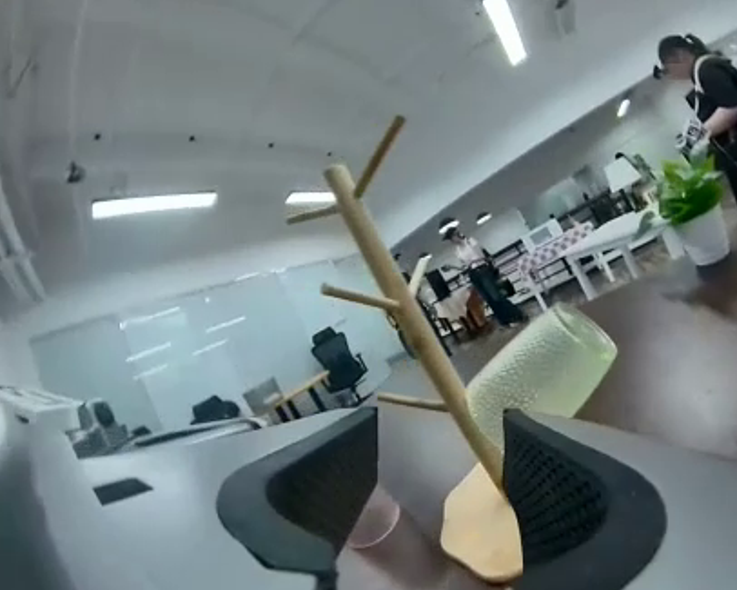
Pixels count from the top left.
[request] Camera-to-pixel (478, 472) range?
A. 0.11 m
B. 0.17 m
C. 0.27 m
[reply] C. 0.27 m
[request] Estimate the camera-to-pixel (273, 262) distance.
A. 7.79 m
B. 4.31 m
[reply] B. 4.31 m
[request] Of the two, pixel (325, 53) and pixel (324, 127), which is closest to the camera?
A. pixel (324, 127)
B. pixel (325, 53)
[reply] B. pixel (325, 53)
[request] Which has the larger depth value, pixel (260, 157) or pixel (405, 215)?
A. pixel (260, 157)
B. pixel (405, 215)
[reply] B. pixel (405, 215)
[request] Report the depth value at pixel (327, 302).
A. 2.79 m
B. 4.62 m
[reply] B. 4.62 m
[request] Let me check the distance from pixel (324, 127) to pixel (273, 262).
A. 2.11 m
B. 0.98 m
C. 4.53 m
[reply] A. 2.11 m
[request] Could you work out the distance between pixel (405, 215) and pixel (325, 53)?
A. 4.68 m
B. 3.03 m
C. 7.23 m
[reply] B. 3.03 m
